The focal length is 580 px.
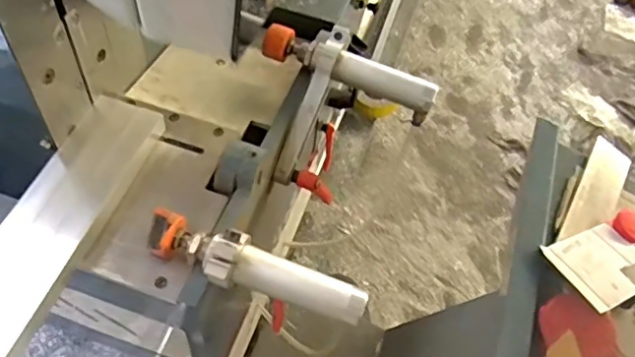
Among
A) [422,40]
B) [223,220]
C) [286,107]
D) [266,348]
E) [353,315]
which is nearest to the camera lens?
[353,315]

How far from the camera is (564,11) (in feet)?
6.919

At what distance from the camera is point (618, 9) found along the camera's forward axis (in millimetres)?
2130

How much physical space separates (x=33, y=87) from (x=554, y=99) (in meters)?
1.752

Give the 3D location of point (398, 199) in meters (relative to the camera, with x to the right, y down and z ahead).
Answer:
(0.229, 0.059, 1.659)

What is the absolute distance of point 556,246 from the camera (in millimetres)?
590

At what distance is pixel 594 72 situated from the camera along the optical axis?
1970 mm

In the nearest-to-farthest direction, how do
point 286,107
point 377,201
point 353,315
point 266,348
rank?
point 353,315
point 286,107
point 266,348
point 377,201

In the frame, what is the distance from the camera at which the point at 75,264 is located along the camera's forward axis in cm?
54.3

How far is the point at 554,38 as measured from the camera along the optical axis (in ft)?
6.717

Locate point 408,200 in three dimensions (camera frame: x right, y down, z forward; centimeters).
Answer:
(25.8, 6.2, 166.2)

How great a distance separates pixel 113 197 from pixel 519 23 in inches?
72.60

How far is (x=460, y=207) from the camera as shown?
1678mm

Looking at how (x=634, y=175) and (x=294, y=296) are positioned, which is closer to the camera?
(x=294, y=296)

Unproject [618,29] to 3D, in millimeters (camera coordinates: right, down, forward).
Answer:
(1072, -533, 2097)

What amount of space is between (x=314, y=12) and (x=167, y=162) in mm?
307

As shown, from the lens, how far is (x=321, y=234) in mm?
1352

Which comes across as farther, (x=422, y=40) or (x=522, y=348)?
(x=422, y=40)

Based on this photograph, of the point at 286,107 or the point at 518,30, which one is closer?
the point at 286,107

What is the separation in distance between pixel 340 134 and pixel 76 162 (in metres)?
0.943

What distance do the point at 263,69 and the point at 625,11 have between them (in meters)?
1.874

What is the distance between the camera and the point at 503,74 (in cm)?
195.7

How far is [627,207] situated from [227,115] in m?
0.474
